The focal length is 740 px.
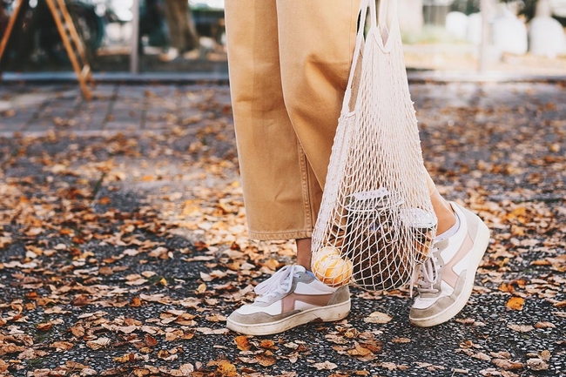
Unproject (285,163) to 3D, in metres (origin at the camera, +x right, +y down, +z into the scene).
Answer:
(0.01, -0.07, 2.12)

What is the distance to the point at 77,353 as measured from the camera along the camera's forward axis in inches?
79.4

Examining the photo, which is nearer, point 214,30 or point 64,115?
point 64,115

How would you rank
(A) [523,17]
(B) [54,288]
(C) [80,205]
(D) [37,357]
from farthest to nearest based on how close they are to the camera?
(A) [523,17] > (C) [80,205] > (B) [54,288] > (D) [37,357]

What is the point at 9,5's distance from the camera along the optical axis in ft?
30.0

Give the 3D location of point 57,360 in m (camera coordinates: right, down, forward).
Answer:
(-0.60, 0.46, 1.98)

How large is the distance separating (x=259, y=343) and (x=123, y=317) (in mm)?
472

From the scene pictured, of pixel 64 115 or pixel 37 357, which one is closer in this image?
pixel 37 357

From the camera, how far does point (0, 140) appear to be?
210 inches

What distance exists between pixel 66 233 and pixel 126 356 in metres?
1.38

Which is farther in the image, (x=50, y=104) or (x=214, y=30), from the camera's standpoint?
(x=214, y=30)

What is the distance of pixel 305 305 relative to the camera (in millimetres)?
2152

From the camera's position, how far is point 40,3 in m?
8.79

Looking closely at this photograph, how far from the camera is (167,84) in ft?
28.6

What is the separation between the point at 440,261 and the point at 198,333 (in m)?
0.73

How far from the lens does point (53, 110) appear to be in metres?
6.73

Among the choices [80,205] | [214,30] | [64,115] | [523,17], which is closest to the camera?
[80,205]

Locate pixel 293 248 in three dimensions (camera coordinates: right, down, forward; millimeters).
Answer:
(43, 239, 2953)

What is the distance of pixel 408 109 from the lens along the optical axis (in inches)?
81.7

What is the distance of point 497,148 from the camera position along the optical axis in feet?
16.5

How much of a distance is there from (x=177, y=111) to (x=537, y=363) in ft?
17.1

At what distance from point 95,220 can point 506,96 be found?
5.43m

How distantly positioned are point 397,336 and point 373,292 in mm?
353
